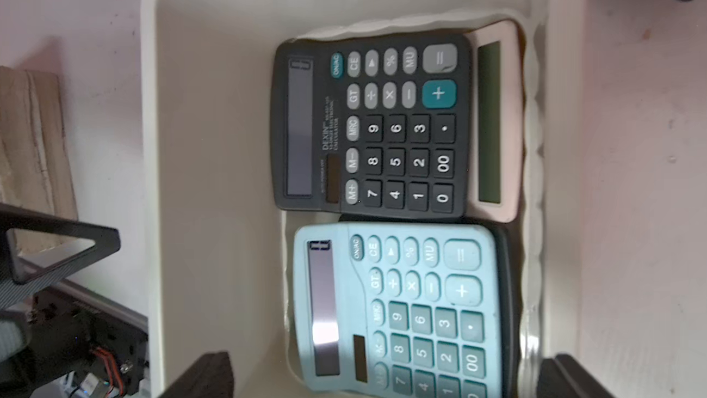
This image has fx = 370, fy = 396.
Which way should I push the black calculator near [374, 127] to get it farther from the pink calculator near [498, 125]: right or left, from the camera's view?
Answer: left
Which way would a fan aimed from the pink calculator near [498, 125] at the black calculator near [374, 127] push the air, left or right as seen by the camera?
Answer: left
